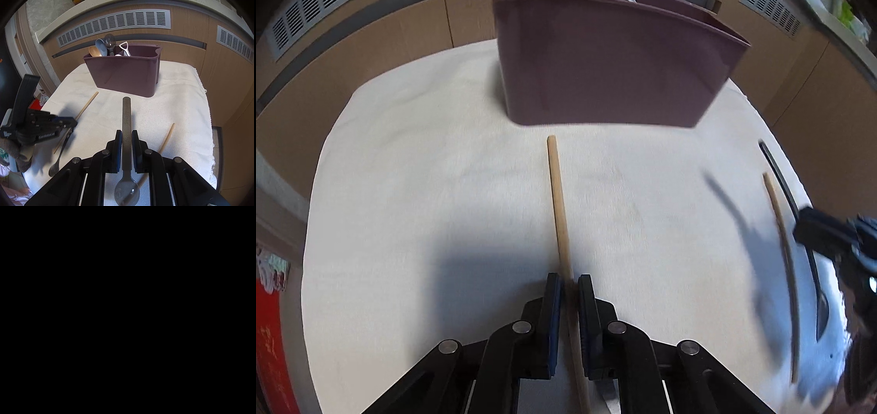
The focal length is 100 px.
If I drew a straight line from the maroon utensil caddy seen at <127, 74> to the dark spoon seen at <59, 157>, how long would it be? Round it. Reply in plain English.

The actual distance between the maroon utensil caddy seen at <127, 74> and the dark spoon seen at <59, 157> is close to 24 centimeters.

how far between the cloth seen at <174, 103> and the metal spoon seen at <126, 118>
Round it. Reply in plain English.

In the real scene, the cloth seen at <174, 103> and the metal spoon seen at <126, 118> are separated by 13 centimeters, point to point.

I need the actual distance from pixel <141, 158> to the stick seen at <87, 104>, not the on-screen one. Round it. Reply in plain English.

The direct distance between pixel <141, 158> and the stick seen at <87, 104> works out to 21 centimeters.

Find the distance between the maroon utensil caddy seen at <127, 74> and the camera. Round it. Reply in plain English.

The camera sees the maroon utensil caddy seen at <127, 74> at a depth of 20 centimeters.

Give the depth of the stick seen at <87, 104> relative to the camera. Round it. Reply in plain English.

The photo places the stick seen at <87, 104> at a depth of 24 centimeters.

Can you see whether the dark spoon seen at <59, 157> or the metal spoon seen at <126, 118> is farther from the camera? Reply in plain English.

Comparing the dark spoon seen at <59, 157> with the metal spoon seen at <126, 118>, the object at greater depth is the dark spoon.

